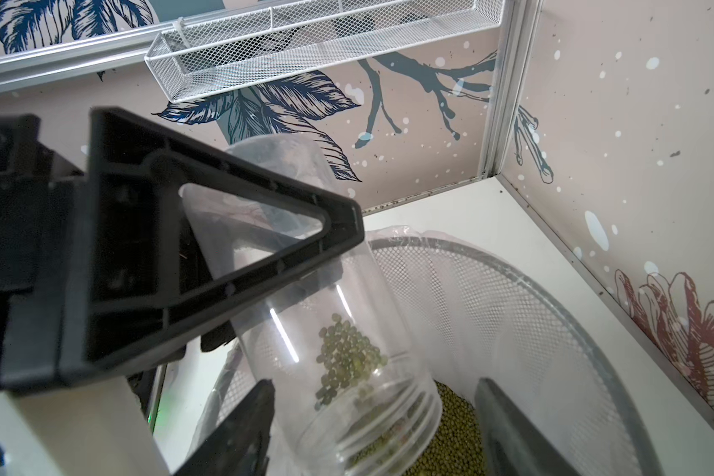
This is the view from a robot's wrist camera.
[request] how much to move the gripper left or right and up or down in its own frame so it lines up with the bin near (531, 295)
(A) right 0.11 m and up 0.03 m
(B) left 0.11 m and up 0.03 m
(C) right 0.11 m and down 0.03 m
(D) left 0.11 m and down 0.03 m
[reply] C
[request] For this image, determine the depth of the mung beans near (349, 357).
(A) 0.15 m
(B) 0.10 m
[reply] B
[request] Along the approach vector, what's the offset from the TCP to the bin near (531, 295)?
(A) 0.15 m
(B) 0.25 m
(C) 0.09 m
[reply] C
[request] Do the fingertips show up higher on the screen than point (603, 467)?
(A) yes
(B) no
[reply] A
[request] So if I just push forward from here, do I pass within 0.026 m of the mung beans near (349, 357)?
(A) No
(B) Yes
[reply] B
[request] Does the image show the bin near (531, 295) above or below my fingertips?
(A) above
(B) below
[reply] A
